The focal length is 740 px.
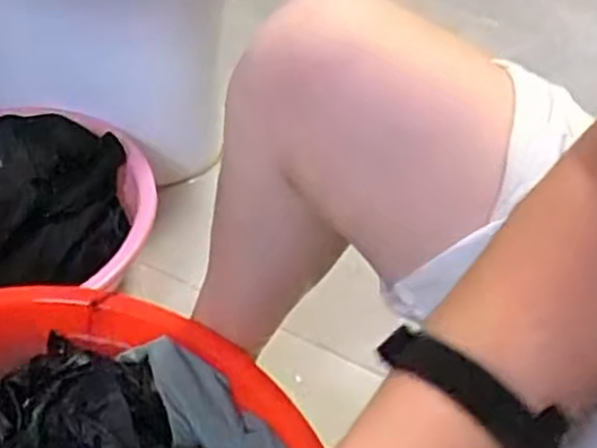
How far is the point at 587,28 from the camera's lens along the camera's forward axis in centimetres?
132.6

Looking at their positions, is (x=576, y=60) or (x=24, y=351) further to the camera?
(x=576, y=60)

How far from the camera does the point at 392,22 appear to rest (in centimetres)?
45.7

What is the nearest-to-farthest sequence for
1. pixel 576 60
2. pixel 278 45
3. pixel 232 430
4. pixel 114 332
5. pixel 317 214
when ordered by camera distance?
pixel 278 45 → pixel 317 214 → pixel 232 430 → pixel 114 332 → pixel 576 60

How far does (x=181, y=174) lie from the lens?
1048 millimetres

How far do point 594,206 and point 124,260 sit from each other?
1.754ft

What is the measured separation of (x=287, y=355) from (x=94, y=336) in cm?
22.9

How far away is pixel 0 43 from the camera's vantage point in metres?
0.945

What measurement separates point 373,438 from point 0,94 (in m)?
0.872

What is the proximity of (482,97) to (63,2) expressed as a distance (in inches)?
22.10

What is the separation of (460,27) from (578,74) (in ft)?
0.659

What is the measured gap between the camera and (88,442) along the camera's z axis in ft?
1.915

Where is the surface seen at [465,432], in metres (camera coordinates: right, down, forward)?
(0.068, 0.088, 0.350)

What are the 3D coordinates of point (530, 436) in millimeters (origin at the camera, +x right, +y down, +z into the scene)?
(95, 89, 353)

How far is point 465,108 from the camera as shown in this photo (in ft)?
1.532

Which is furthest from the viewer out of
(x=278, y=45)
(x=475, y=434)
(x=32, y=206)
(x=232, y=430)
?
(x=32, y=206)

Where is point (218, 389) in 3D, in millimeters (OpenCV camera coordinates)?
(-69, 137, 632)

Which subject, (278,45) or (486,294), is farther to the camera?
(278,45)

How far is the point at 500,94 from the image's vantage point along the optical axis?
46.5cm

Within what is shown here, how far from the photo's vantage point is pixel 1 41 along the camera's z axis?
0.936 m

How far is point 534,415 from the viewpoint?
0.353 meters

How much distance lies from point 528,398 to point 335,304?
0.514 meters

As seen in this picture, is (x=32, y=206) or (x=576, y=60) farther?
(x=576, y=60)
